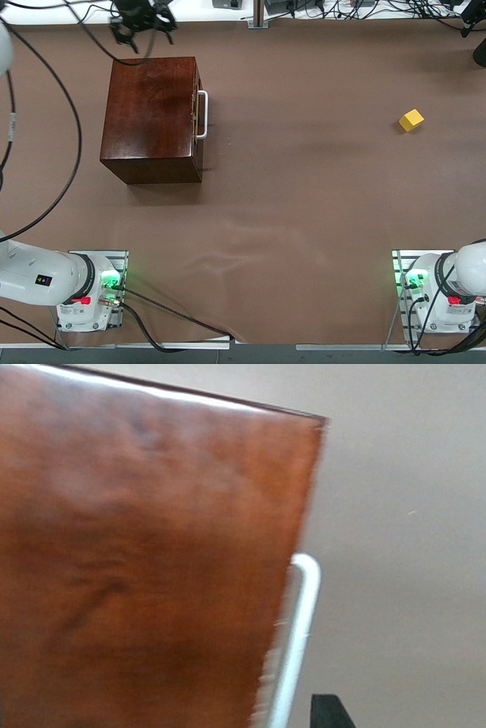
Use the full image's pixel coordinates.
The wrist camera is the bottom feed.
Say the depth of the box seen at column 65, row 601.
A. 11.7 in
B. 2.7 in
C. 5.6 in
A

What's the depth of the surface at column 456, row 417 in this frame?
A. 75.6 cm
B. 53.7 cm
B

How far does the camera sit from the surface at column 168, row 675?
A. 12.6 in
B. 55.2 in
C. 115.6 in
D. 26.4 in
A

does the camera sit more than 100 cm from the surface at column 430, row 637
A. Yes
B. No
B

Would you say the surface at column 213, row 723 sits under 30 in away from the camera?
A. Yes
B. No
A

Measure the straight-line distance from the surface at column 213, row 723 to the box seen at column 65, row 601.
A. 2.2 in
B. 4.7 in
B

